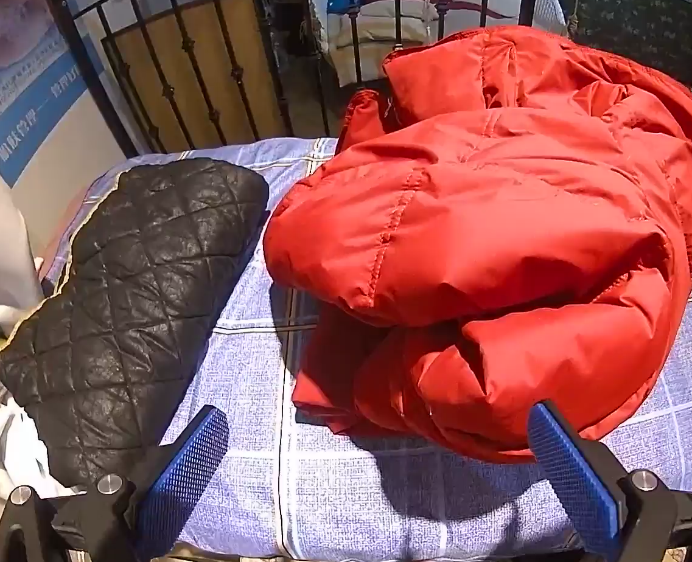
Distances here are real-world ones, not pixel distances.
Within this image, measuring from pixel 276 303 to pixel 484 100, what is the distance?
338 mm

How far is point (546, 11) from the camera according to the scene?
4.021 feet

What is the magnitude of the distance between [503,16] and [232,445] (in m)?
1.94

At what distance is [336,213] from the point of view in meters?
0.17

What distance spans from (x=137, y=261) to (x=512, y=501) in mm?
477

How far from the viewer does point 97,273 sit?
0.40 metres

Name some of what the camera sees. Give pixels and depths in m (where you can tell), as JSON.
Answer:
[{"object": "folded black quilted garment", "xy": [136, 301], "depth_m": 0.376}, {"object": "black iron railing", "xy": [272, 48]}, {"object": "puffy red jacket", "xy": [501, 228], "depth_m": 0.124}, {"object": "blue checked table cover", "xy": [380, 496], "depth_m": 0.307}]

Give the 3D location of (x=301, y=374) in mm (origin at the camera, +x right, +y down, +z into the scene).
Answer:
(-42, 86, 337)

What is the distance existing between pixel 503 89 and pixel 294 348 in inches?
13.22

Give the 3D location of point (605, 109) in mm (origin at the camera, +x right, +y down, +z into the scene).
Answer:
(157, -109, 169)

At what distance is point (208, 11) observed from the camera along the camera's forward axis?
0.70 meters

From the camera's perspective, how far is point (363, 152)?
0.680ft

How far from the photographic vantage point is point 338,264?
0.16 meters

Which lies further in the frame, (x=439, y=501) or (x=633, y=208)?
(x=439, y=501)

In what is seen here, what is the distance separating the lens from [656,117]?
0.15 m

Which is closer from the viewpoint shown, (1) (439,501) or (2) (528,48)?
(2) (528,48)

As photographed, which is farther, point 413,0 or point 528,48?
point 413,0

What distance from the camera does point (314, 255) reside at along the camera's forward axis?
0.17 metres
